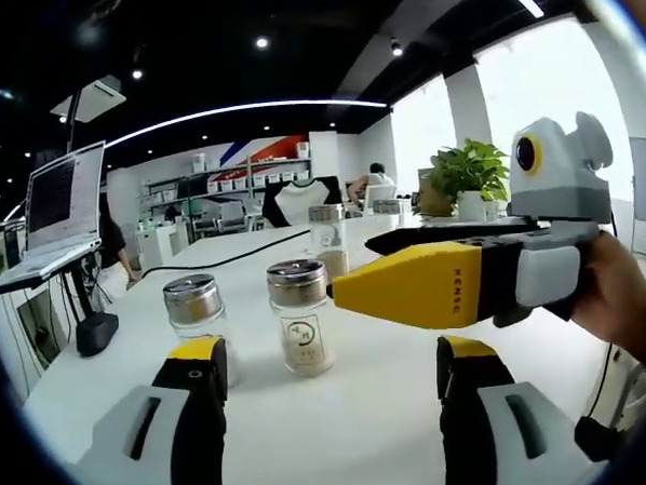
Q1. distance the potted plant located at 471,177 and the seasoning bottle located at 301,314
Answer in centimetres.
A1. Close to 90.8 cm.

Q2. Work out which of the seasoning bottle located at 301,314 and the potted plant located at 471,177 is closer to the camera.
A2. That's the seasoning bottle.

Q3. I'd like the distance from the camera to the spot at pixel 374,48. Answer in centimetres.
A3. The camera is 198.8 cm from the spot at pixel 374,48.

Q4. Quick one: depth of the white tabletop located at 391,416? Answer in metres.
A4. Roughly 0.111 m.

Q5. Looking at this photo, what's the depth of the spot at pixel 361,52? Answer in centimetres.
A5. It's about 211.2 cm away.

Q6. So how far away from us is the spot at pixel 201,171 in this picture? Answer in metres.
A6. Roughly 4.372 m from the viewpoint.

